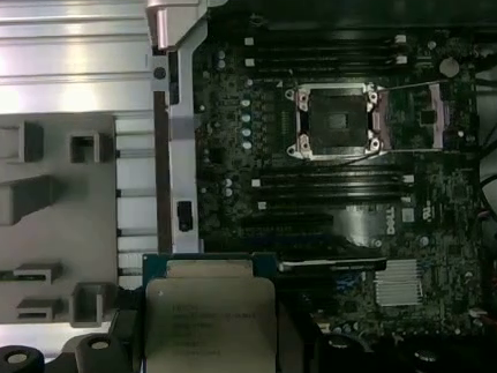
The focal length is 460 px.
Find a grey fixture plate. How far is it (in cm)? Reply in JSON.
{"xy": [6, 221], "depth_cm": 31.7}
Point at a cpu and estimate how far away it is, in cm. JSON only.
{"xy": [206, 323], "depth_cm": 14.3}
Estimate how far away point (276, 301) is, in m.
0.14
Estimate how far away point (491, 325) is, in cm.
44.7
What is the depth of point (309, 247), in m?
0.43
